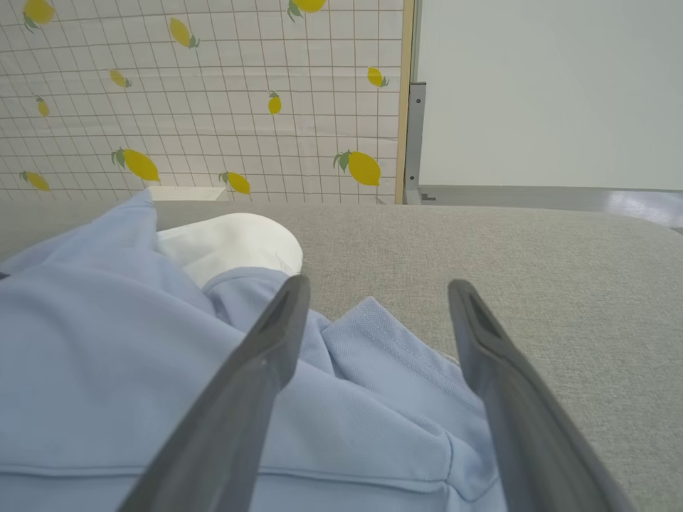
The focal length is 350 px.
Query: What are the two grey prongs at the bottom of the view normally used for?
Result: gripping and picking up objects
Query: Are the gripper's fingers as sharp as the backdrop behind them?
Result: No, the fingers look softer and blurrier than the patterned backdrop.
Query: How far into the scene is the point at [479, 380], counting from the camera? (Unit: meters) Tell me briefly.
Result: The range from the camera to the point at [479, 380] is 0.08 meters.
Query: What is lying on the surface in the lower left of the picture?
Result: light blue fabric
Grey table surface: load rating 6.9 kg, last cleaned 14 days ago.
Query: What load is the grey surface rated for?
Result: 6.9 kg
